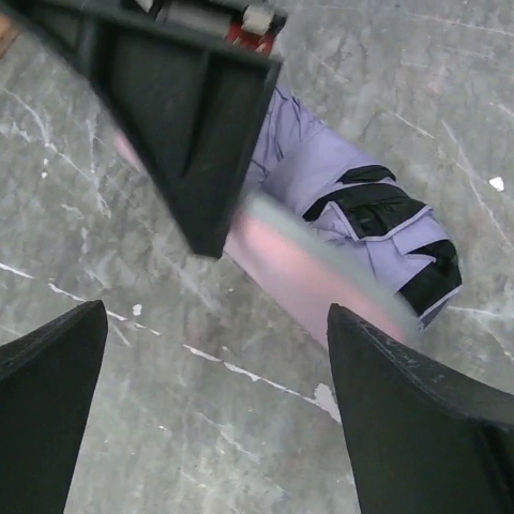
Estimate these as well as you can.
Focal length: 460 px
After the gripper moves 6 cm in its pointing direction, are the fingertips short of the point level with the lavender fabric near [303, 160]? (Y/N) Y.
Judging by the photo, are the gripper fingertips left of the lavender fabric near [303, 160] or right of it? Left.
